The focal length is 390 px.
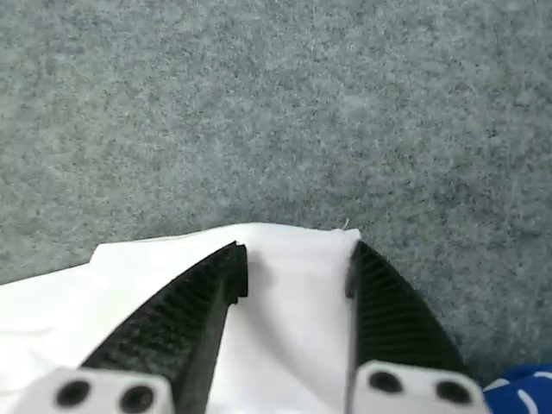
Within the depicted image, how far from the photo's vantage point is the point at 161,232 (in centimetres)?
17.4

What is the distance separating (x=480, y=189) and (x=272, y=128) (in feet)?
0.30

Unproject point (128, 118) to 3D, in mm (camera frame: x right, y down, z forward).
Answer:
(-65, -38, 181)

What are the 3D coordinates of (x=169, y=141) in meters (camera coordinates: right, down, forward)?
(-0.046, -0.027, 0.178)

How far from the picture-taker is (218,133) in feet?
0.58

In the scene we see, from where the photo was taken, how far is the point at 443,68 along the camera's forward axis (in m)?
0.17

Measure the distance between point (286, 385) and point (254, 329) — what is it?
0.075 ft

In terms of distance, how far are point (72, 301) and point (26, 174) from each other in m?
0.07

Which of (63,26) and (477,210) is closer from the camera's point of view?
(477,210)

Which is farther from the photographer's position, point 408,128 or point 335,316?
point 408,128

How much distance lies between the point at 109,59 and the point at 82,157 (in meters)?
0.05

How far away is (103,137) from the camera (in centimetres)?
18.2

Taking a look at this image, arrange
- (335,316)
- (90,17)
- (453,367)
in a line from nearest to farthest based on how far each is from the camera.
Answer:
(453,367) → (335,316) → (90,17)

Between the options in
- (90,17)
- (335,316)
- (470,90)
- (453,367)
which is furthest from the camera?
(90,17)

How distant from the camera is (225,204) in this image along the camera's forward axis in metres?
0.17

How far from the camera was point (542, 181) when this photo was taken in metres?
0.16

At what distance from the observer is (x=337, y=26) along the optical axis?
175mm

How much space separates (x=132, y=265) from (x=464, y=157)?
0.14 meters

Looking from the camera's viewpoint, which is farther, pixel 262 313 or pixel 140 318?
pixel 262 313

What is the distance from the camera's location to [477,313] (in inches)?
6.14

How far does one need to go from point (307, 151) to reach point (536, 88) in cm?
9.8

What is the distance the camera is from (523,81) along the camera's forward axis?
16.3 cm

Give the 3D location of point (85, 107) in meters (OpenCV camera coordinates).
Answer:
(-0.087, -0.044, 0.184)
